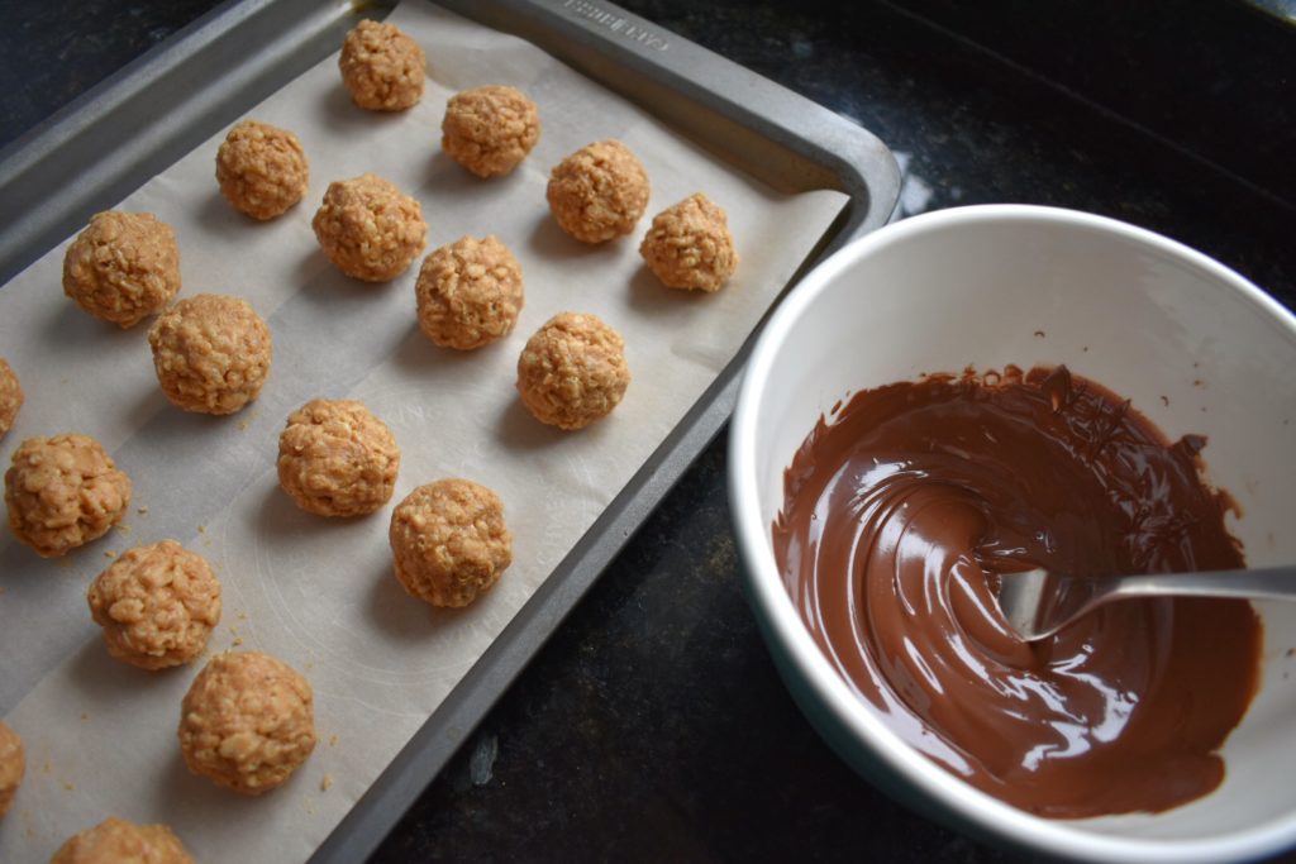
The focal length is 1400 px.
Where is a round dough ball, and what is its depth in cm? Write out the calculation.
Location: (247, 721)
Opposite edges: (228, 788), (266, 654)
Span in the image = √((266 − 228)² + (788 − 654)²) = 139 px
Physical span ≈ 3.2 cm
Depth = focal length × physical span ÷ span in the image = 1400 × 3.2 ÷ 139 = 32.2 cm
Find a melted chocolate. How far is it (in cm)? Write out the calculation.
Location: (984, 519)
Opposite edges: (820, 421), (1221, 763)
Span in the image = √((1221 − 820)² + (763 − 421)²) = 527 px
Physical span ≈ 11.2 cm
Depth = focal length × physical span ÷ span in the image = 1400 × 11.2 ÷ 527 = 29.8 cm
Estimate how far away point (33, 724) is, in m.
0.34
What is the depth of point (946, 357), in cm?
32.4
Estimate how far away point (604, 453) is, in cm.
37.9
